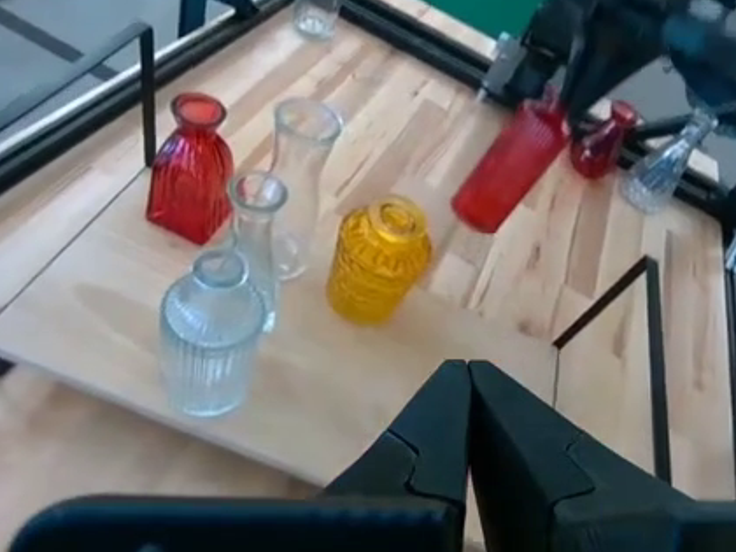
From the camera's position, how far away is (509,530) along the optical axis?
2.88 inches

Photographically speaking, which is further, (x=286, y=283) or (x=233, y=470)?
(x=286, y=283)

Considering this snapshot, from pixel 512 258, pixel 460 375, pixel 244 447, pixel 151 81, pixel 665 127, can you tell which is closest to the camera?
pixel 460 375

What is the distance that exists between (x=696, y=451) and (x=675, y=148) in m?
0.41

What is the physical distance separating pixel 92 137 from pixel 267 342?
303 millimetres

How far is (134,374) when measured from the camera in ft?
1.30

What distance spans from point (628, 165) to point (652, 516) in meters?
0.88

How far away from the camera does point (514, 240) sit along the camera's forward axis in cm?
65.9

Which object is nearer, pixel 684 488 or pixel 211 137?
pixel 211 137

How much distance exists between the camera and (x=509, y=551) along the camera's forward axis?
0.07 metres

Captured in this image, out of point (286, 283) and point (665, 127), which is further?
point (665, 127)

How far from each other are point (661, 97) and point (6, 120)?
9.137ft

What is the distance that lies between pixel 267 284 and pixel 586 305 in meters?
0.38

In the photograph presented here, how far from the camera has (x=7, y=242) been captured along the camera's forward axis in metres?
0.48

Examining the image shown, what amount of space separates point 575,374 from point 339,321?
0.26 metres

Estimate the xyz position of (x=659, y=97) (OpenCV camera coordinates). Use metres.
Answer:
(1.349, -0.828, 2.517)

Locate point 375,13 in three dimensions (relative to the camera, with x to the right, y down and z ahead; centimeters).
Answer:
(1.4, -40.4, 88.0)

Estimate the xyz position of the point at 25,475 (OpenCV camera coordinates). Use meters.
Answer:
(-0.220, 0.129, 0.382)

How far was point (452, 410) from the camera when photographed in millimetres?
79

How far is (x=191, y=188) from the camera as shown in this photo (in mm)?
446

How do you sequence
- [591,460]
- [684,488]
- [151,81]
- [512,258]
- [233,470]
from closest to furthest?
1. [591,460]
2. [233,470]
3. [151,81]
4. [684,488]
5. [512,258]

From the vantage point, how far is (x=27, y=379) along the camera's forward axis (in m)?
0.42

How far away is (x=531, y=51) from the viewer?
31.88 inches
